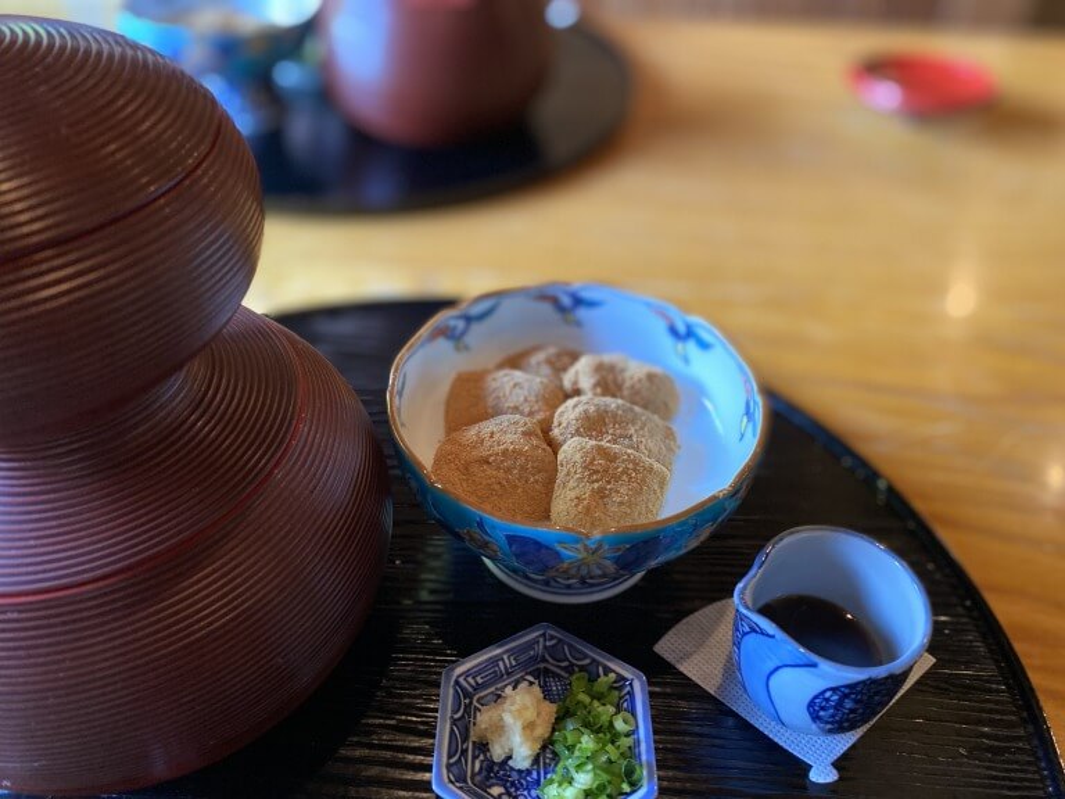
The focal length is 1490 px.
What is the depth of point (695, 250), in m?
0.761
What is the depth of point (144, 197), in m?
0.411
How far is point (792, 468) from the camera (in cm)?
60.0
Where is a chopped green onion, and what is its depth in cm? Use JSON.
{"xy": [592, 744], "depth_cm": 47.3}
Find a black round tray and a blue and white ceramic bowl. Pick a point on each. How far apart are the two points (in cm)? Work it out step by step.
Black round tray: at (695, 733), depth ≈ 49.7 cm
Blue and white ceramic bowl: at (585, 328), depth ≈ 60.3 cm
Offset in the image plane ≈ 14.4 cm
Depth offset = 60.3 - 49.7 = 10.6 cm
Total distance = sqrt(offset in the image plane^2 + depth offset^2) = sqrt(14.4^2 + 10.6^2) = 17.9 cm
